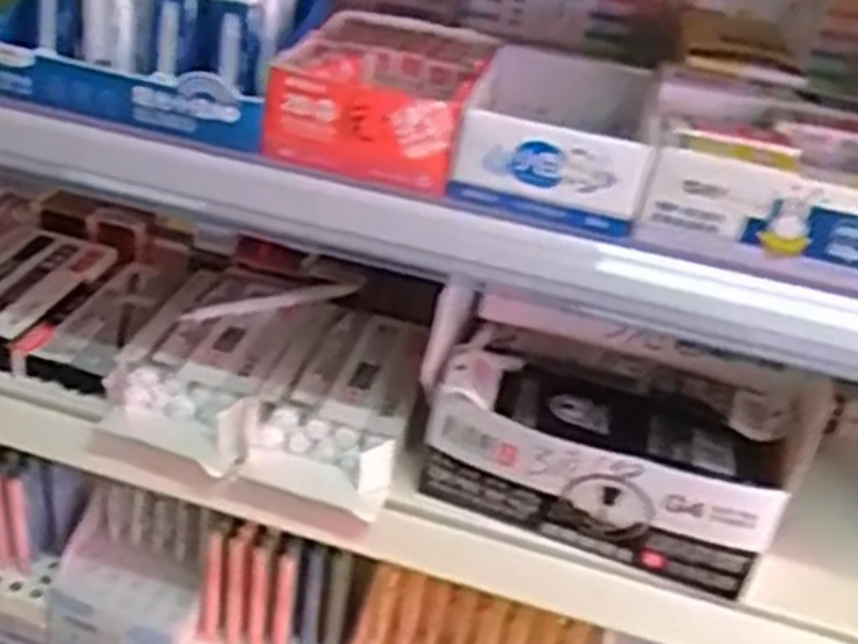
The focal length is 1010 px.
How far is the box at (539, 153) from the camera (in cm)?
54.2
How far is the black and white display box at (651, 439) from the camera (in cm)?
59.9
